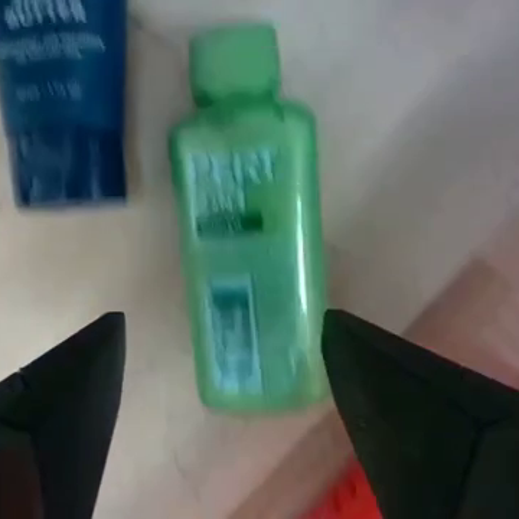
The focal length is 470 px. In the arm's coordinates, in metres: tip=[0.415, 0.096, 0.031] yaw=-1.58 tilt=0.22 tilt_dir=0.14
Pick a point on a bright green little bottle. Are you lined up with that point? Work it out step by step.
Bright green little bottle: at (247, 216)
Going straight down, the gripper lands at: (232, 328)
Error right in the picture ≈ 0.003 m
Error up in the picture ≈ 0.028 m
Picture right, in the arm's axes = (cos(yaw), sin(yaw)) = (cos(-1.58), sin(-1.58)) = (-0.009, -1.000)
Picture up, in the arm's axes = (-sin(yaw), cos(yaw)) = (1.000, -0.009)
Move = error right · picture right + error up · picture up = 0.003 · (-0.009, -1.000) + 0.028 · (1.000, -0.009) = (0.028, -0.003) m
Goal = tip + move = (0.415, 0.096) + (0.028, -0.003) = (0.443, 0.093) m
Length of the move = √(0.028² + (-0.003)²) = 0.028 m
Lined up (within 0.02 m)? 0.028 ≥ 0.02, so no
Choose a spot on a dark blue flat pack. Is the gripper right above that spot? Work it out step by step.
Dark blue flat pack: at (55, 101)
Going straight down, the gripper lands at: (232, 328)
Error right in the picture ≈ -0.044 m
Error up in the picture ≈ 0.056 m
Picture right, in the arm's axes = (cos(yaw), sin(yaw)) = (cos(-1.58), sin(-1.58)) = (-0.009, -1.000)
Picture up, in the arm's axes = (-sin(yaw), cos(yaw)) = (1.000, -0.009)
Move = error right · picture right + error up · picture up = -0.044 · (-0.009, -1.000) + 0.056 · (1.000, -0.009) = (0.056, 0.043) m
Goal = tip + move = (0.415, 0.096) + (0.056, 0.043) = (0.471, 0.139) m
Length of the move = √(0.056² + 0.043²) = 0.071 m
Lined up (within 0.02 m)? 0.071 ≥ 0.02, so no
